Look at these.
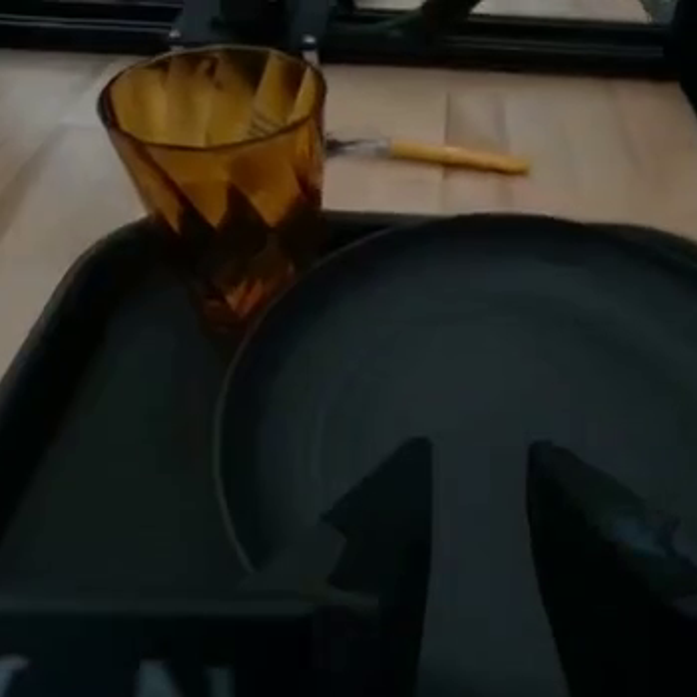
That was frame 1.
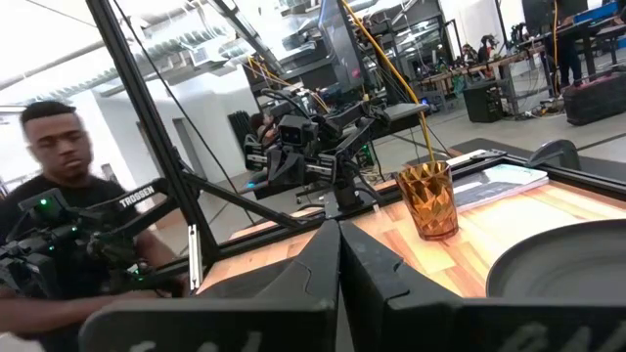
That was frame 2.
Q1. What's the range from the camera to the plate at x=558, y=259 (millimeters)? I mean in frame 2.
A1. Approximately 357 millimeters.

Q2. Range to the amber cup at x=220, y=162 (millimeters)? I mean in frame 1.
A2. Approximately 237 millimeters.

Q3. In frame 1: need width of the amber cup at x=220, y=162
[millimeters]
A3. Approximately 77 millimeters.

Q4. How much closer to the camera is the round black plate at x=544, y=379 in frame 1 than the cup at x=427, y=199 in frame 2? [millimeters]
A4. 195 millimeters.

